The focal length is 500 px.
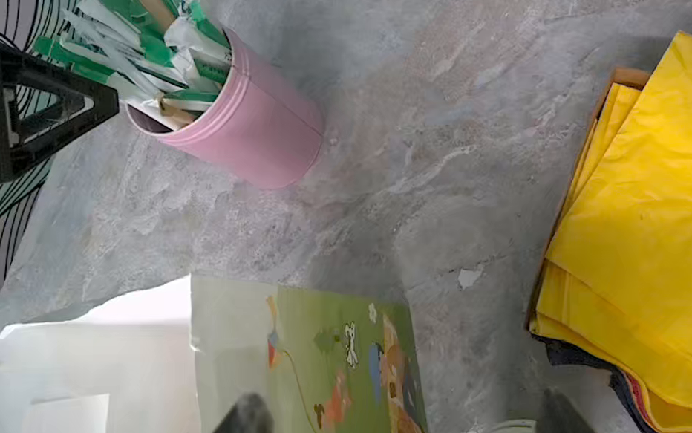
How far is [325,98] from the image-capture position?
0.53 m

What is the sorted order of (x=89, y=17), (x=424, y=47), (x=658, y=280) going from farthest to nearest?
(x=424, y=47), (x=89, y=17), (x=658, y=280)

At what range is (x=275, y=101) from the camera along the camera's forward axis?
44.1 centimetres

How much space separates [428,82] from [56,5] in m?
0.54

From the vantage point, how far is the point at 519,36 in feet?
1.51

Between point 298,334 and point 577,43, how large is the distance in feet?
1.17

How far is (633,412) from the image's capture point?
1.098 feet

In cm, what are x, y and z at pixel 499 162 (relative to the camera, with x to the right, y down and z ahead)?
(14.3, -4.8, 44.7)

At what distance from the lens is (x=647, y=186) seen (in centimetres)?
35.4

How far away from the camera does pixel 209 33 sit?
1.195ft

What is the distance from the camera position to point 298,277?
0.50m

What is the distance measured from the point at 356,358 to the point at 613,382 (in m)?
0.18

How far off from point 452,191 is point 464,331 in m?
0.11

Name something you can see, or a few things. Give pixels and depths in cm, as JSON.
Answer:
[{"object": "pink cup", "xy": [252, 128], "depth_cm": 43.7}]

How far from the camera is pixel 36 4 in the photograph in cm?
67.2

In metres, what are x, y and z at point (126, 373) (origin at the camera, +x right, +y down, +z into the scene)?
(-0.118, 0.077, 0.303)

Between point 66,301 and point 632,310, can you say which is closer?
point 632,310

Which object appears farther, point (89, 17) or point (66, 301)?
point (66, 301)
